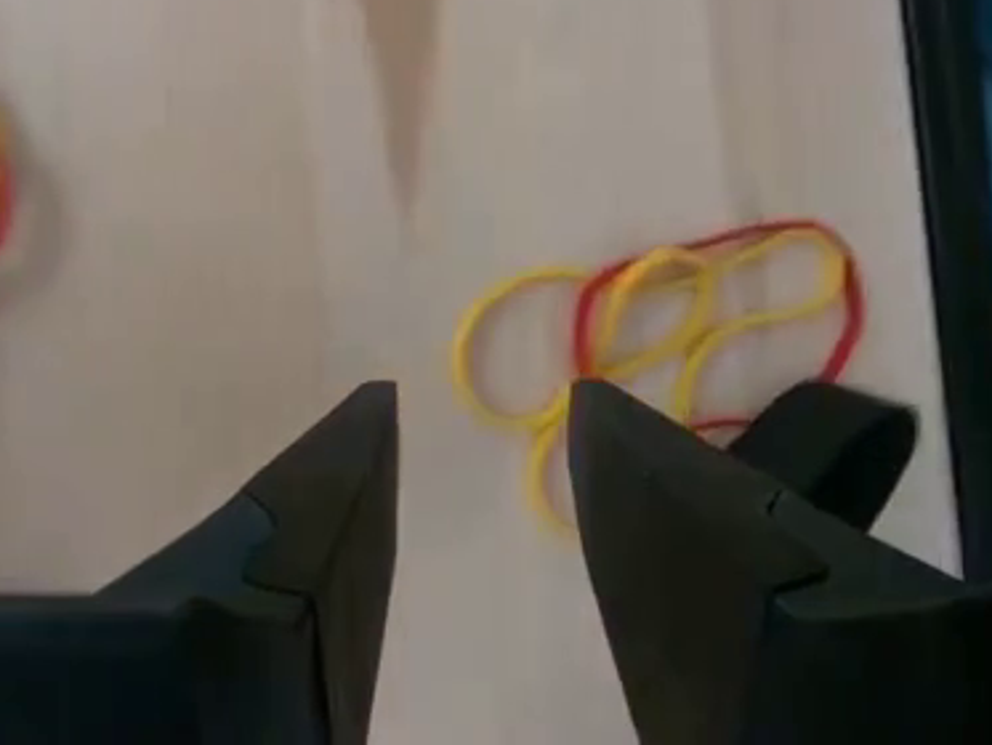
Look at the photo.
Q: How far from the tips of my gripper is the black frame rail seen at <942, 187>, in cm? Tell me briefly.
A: About 14.9 cm.
